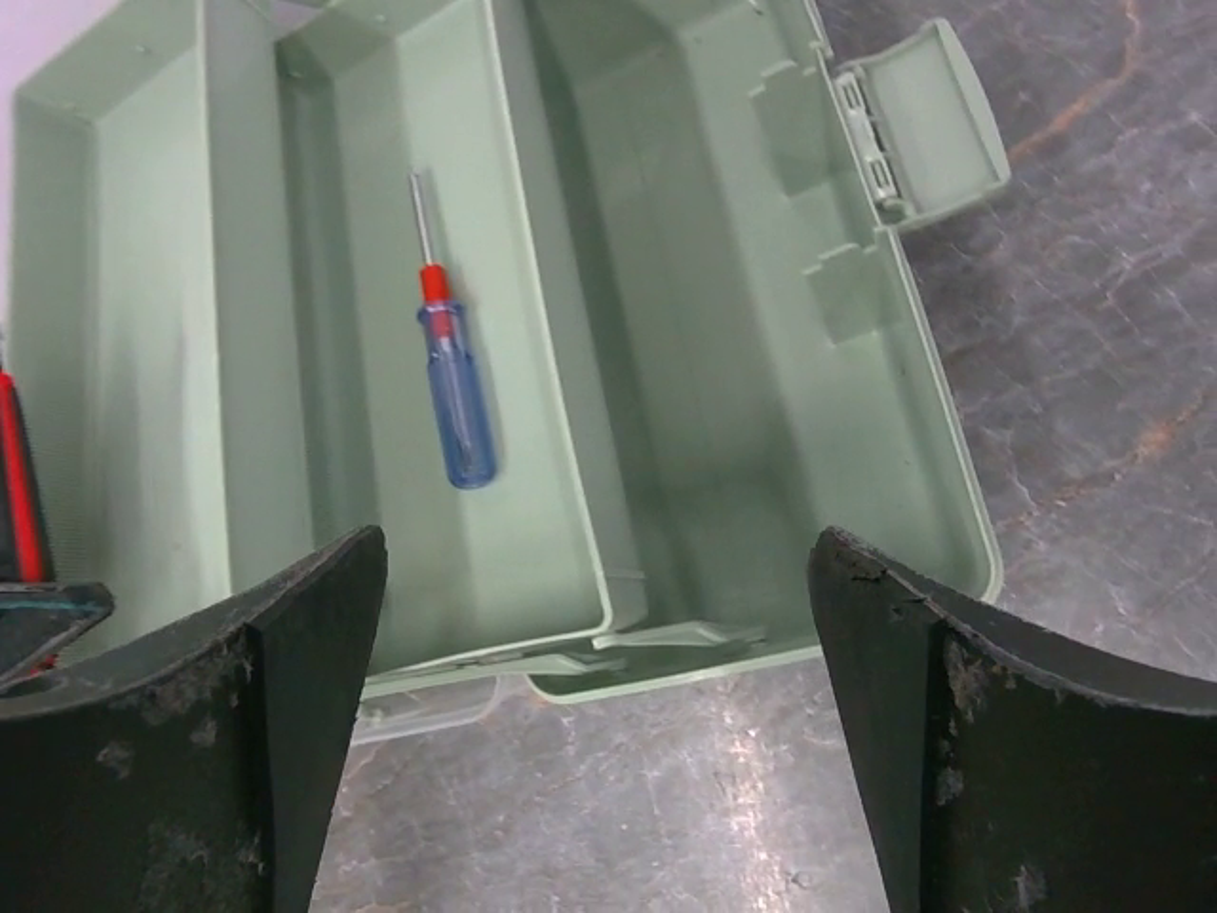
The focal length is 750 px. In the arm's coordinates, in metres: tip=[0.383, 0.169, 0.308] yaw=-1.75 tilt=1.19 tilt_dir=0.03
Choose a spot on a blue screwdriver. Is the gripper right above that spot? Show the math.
Blue screwdriver: pixel (459, 400)
Going straight down, the gripper lands at: (845, 610)
Error right in the image ≈ -0.148 m
Error up in the image ≈ 0.098 m
Image right, in the arm's axes = (cos(yaw), sin(yaw)) = (cos(-1.75), sin(-1.75)) = (-0.178, -0.984)
Image up, in the arm's axes = (-sin(yaw), cos(yaw)) = (0.984, -0.178)
Move = error right × image right + error up × image up = -0.148 × (-0.178, -0.984) + 0.098 × (0.984, -0.178) = (0.123, 0.128) m
Target = tip + move = (0.383, 0.169) + (0.123, 0.128) = (0.506, 0.297) m
Length of the move = √(0.123² + 0.128²) = 0.178 m
Lined up (within 0.02 m)? 0.178 ≥ 0.02, so no
